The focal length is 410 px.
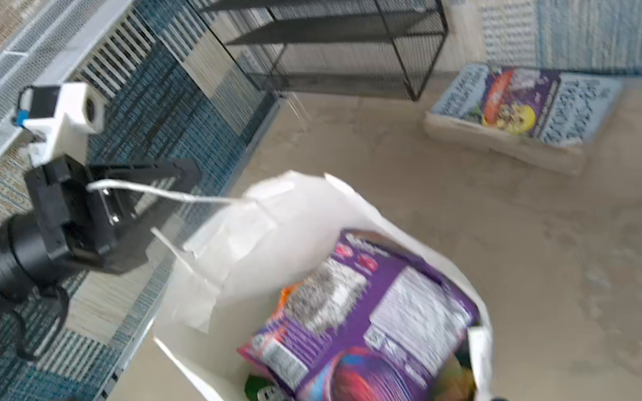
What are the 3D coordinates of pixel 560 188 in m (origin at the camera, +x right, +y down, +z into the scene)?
(0.277, -0.014, 0.509)

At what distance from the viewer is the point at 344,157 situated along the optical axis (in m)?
0.688

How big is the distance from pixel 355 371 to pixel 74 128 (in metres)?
0.276

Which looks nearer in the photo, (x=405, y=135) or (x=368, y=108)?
(x=405, y=135)

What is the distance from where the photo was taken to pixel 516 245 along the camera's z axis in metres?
0.496

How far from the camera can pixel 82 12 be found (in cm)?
55.0

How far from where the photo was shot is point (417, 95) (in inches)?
22.72

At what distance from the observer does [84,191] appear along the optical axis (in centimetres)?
27.3

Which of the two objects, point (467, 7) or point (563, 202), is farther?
point (467, 7)

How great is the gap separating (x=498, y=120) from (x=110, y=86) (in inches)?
23.23

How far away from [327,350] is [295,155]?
1.587 feet

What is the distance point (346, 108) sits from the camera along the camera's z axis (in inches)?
29.62

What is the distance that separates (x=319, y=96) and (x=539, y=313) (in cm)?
52.1

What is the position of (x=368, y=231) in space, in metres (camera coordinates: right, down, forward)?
(0.039, 0.025, 0.360)

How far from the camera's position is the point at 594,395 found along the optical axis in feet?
1.306

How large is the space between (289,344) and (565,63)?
53.9 centimetres

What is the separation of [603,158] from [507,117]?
0.372 ft

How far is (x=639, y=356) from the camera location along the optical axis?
399 mm

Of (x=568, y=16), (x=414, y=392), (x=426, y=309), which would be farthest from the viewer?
(x=568, y=16)

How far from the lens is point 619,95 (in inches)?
21.02

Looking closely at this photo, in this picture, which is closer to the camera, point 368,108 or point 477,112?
point 477,112

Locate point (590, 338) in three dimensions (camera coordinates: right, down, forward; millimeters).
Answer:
(255, 124, 420)

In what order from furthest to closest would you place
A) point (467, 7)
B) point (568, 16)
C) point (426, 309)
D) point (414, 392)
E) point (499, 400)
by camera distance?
point (467, 7) → point (568, 16) → point (426, 309) → point (414, 392) → point (499, 400)
